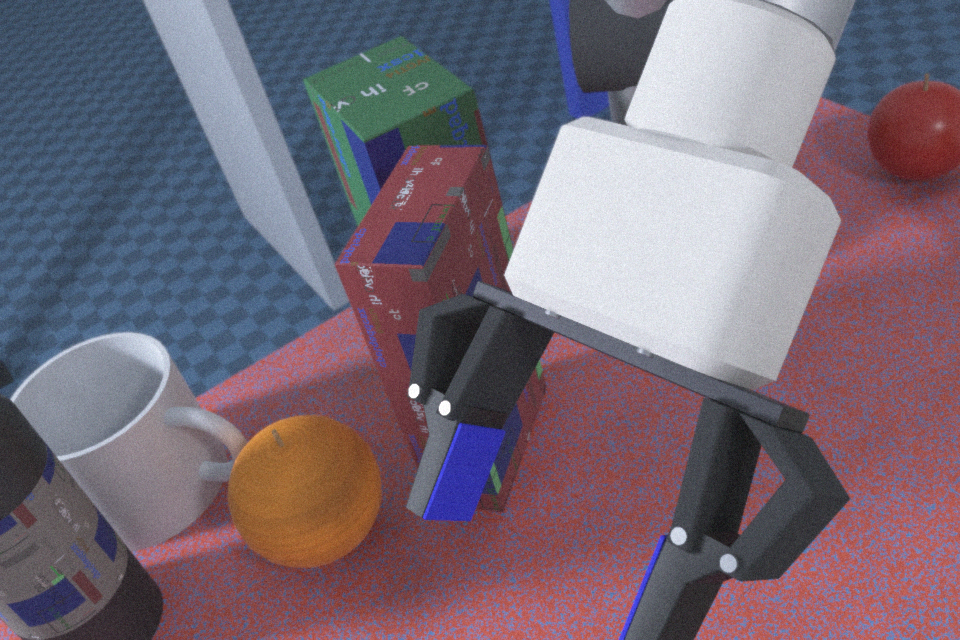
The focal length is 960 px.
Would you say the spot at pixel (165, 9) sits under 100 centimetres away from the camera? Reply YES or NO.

NO

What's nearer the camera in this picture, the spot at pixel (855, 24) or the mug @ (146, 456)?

the mug @ (146, 456)

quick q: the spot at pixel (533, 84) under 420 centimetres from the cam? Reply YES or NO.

YES

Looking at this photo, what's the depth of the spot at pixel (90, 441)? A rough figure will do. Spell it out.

fifty-five centimetres

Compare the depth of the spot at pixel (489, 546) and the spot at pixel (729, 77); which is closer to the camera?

the spot at pixel (729, 77)

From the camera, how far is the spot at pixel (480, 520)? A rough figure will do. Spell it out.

forty-eight centimetres

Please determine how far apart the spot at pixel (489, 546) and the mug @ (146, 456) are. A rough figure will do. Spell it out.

eighteen centimetres

